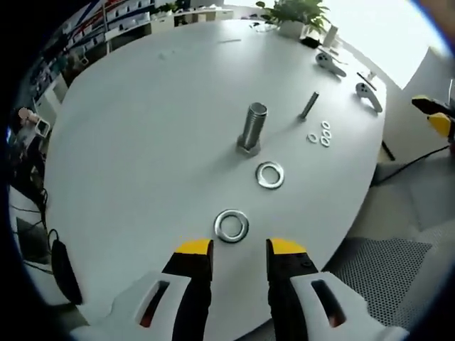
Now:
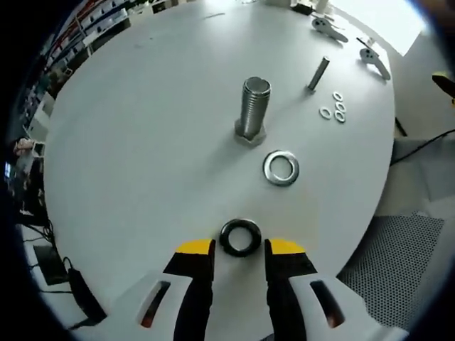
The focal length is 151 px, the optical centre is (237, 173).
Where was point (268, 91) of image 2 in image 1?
[265, 114]
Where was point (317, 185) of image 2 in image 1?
[299, 193]
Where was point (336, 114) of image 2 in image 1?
[322, 139]
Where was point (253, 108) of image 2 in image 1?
[253, 125]
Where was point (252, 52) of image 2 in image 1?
[259, 81]
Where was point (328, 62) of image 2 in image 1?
[317, 95]
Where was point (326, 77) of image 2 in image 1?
[319, 107]
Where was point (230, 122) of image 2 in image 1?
[232, 138]
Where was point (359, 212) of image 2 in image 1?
[337, 222]
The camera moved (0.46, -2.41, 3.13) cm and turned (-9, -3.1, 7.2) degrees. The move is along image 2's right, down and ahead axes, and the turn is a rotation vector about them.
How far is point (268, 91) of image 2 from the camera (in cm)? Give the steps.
Match in image 1: (265, 114)
Lens distortion: too large to triangulate
Depth ≈ 8.5 cm
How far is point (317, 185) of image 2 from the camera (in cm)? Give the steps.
Match in image 1: (299, 193)
Lens distortion: too large to triangulate
Depth ≈ 13.6 cm
